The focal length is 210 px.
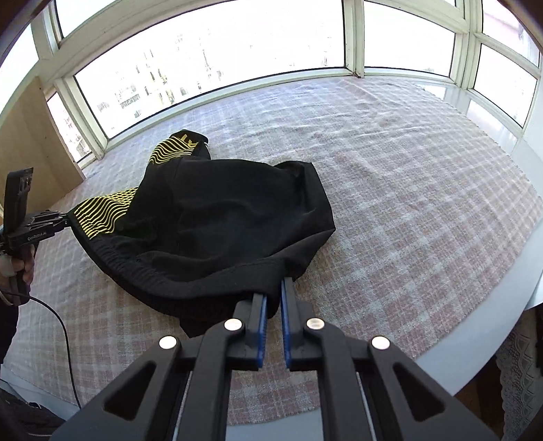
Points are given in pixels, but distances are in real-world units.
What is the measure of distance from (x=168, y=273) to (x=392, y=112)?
521 mm

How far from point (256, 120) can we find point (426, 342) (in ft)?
1.530

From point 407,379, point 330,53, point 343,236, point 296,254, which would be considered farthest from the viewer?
point 330,53

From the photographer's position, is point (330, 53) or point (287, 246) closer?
point (287, 246)

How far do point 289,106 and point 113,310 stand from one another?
511mm

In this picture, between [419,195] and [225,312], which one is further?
[419,195]

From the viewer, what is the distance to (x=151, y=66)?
41.2 cm

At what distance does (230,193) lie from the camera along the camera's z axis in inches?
9.36

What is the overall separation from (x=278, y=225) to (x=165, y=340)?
16.6cm

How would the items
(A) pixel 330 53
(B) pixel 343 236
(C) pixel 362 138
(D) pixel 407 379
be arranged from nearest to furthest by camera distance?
(D) pixel 407 379, (B) pixel 343 236, (C) pixel 362 138, (A) pixel 330 53

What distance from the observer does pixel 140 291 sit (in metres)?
0.158

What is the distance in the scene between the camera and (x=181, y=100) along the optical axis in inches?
20.96

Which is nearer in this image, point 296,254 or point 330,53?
point 296,254

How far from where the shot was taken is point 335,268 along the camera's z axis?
207 millimetres

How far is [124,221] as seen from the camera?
0.788 ft

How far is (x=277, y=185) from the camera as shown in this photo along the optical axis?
0.247 meters

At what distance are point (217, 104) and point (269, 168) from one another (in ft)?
1.328

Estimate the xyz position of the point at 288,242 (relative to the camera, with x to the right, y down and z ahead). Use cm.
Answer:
(1.6, 2.1, 19.7)

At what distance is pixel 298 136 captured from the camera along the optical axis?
0.355 meters

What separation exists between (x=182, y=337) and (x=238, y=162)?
0.689 feet

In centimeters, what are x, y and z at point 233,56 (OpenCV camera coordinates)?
(-11.0, -47.4, 47.7)

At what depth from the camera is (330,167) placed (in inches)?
11.59

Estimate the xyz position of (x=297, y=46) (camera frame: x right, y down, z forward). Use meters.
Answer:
(0.076, -0.537, 0.489)
